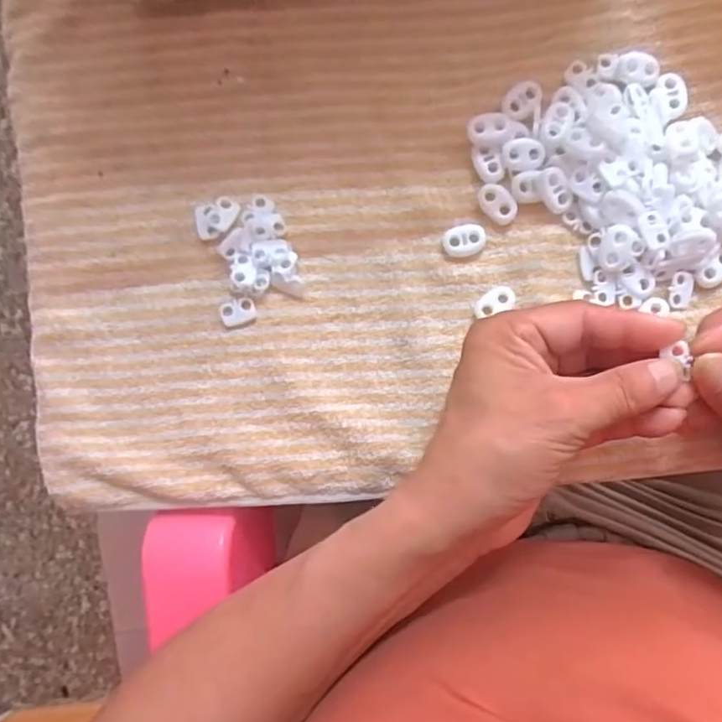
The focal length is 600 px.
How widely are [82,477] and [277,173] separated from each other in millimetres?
194

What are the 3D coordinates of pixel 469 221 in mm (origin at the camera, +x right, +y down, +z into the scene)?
(59, -71, 323)

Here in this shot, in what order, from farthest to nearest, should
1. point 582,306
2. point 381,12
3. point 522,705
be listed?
point 381,12 > point 582,306 > point 522,705

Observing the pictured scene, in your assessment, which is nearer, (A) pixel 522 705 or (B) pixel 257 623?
(A) pixel 522 705

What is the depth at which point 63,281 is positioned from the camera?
35.6 cm

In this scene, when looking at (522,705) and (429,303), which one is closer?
(522,705)

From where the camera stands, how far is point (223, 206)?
34.7cm

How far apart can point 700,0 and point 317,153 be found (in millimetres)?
211

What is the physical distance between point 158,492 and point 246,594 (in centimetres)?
9.4

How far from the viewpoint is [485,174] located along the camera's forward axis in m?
0.321

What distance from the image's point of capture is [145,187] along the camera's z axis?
1.174 ft

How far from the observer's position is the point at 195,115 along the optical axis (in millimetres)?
352

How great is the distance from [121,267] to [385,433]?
168 millimetres

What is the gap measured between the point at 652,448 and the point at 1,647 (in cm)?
95.4

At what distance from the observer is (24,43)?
377 mm

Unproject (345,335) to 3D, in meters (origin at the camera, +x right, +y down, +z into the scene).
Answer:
(-0.006, -0.011, 0.330)

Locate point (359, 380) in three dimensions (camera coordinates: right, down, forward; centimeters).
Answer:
(0.1, 1.2, 32.5)

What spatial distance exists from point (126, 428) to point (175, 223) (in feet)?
0.373

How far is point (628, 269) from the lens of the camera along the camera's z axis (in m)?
0.301

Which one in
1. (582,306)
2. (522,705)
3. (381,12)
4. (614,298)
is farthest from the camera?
(381,12)

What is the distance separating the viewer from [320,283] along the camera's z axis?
335mm

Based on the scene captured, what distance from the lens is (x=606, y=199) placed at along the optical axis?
300 millimetres

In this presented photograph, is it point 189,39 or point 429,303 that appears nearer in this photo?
point 429,303
